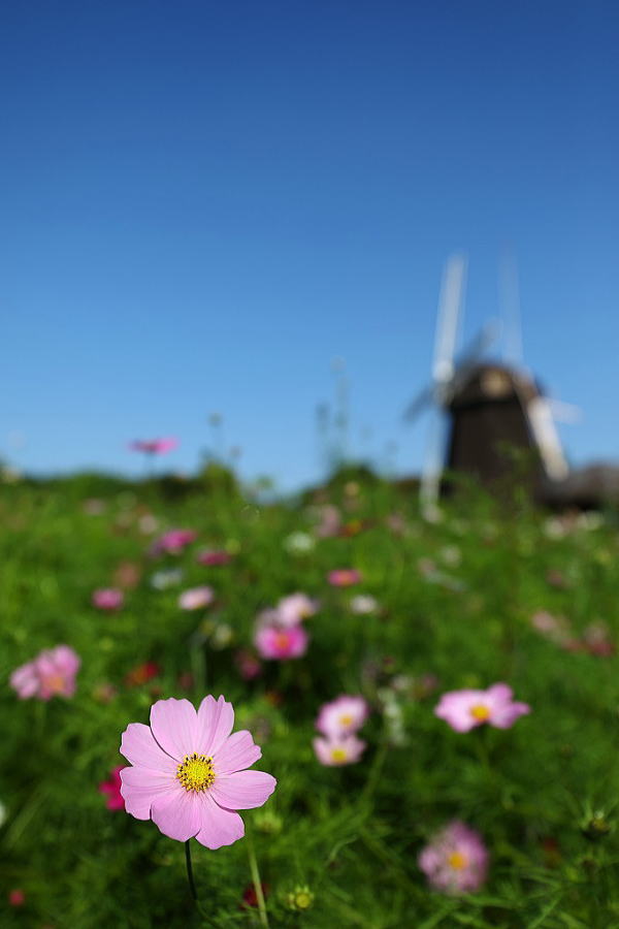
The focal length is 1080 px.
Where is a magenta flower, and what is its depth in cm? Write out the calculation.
Pixel: (193, 772)
Endpoints: (141, 723), (242, 834)
Apparent size = √((242 - 141)² + (834 - 723)²) = 150 px
True size ≈ 7.2 cm
Distance = focal length · true size / apparent size = 1080 · 7.2 / 150 = 51.8 cm
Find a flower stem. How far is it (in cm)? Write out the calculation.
Pixel: (190, 871)
Endpoints: (187, 839), (196, 902)
Apparent size = √((196 - 187)² + (902 - 839)²) = 64 px
True size ≈ 2.9 cm
Distance = focal length · true size / apparent size = 1080 · 2.9 / 64 = 48.9 cm
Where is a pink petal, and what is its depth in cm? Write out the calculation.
Pixel: (242, 790)
Endpoints: (210, 794), (275, 785)
Apparent size = √((275 - 210)² + (794 - 785)²) = 66 px
True size ≈ 3.1 cm
Distance = focal length · true size / apparent size = 1080 · 3.1 / 66 = 50.7 cm
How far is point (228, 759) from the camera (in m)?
0.527
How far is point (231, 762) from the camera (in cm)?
52.5
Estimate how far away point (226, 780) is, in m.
0.523
